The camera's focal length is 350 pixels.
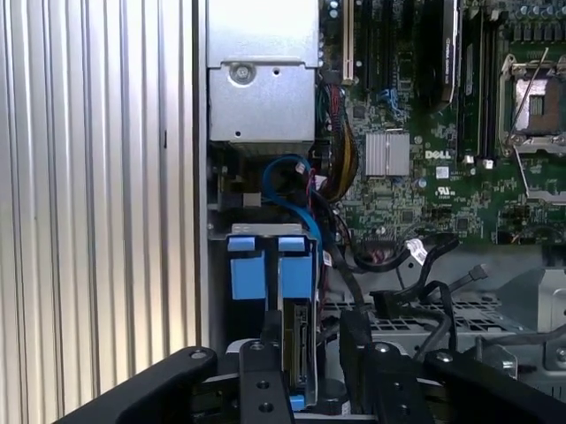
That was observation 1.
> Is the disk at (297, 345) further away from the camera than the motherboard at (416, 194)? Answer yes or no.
No.
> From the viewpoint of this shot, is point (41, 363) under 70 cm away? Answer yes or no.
Yes.
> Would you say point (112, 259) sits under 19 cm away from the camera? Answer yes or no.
No.
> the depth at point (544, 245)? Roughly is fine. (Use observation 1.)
36 cm.
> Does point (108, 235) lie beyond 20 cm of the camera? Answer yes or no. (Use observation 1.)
Yes.
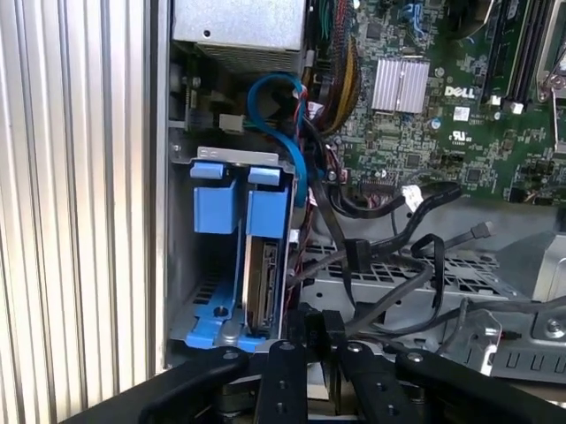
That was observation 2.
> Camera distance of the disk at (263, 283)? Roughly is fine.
21 cm.
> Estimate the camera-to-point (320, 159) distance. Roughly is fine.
25 cm.
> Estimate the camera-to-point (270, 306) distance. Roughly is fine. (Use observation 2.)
22 cm.
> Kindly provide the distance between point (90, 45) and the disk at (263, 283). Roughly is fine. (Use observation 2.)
28 cm.
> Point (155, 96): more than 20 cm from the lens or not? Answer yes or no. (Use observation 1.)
Yes.
